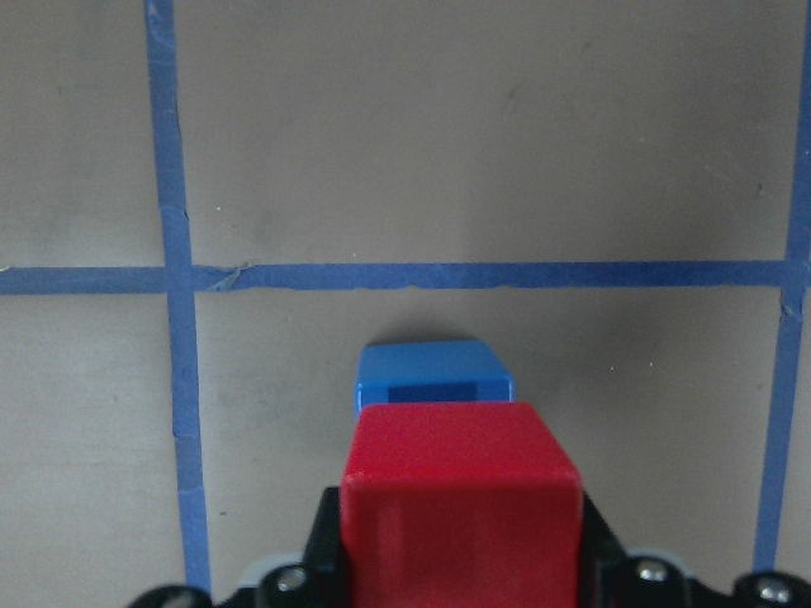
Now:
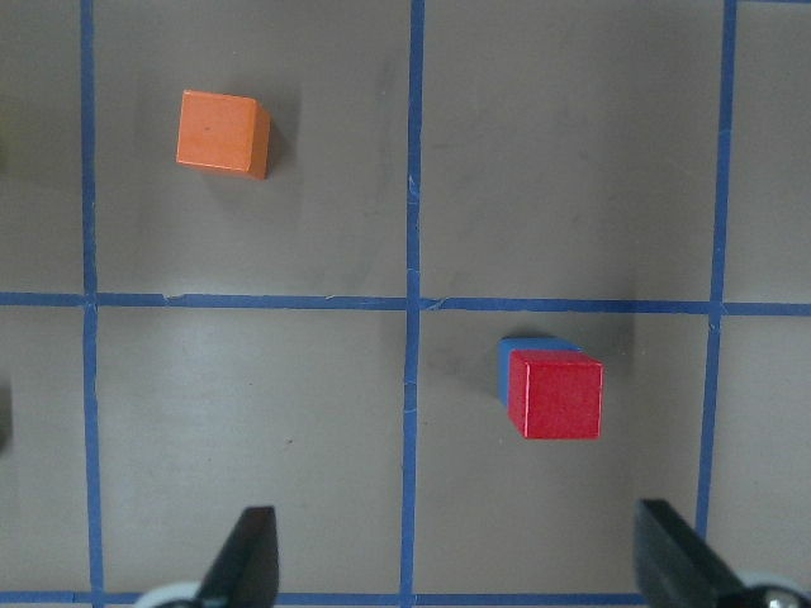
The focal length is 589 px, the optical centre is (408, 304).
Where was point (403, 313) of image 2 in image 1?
[160, 299]
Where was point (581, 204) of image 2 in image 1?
[522, 59]
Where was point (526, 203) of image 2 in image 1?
[406, 58]
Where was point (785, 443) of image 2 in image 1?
out of view
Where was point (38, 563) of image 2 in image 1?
out of view
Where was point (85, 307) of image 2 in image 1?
out of view
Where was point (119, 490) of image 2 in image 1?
out of view
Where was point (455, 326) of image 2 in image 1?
[270, 322]
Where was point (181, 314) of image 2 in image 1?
out of view
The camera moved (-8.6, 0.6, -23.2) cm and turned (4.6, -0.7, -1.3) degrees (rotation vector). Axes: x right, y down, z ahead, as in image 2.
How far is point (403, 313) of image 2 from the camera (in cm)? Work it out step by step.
Same point in image 1: (160, 299)
Lens distortion: small
Without the rotation = (160, 299) rotated by (-4.6, 0.7, 1.3) degrees = (168, 341)
Disparity in x = 168 - 403 = -235 px
Pixels from centre = 168 - 408 = -240 px
Depth = (focal length * move right - pixels from centre * move ahead) / disparity = (589 * (-8.6) - (-240) * (-23.2)) / (-235) = (-5065.4 - 5568) / (-235) = -10633.4 / (-235) = 45.2 cm
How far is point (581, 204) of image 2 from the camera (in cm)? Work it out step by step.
Same point in image 1: (522, 59)
Lens distortion: small
Without the rotation = (522, 59) rotated by (-4.6, 0.7, 1.3) degrees = (531, 115)
Disparity in y = 115 - 204 = -89 px
Pixels from centre = 115 - 304 = -189 px
Depth = (focal length * move down - pixels from centre * move ahead) / disparity = (589 * 0.6 - (-189) * (-23.2)) / (-89) = (353.4 - 4384.8) / (-89) = -4031.4 / (-89) = 45.3 cm
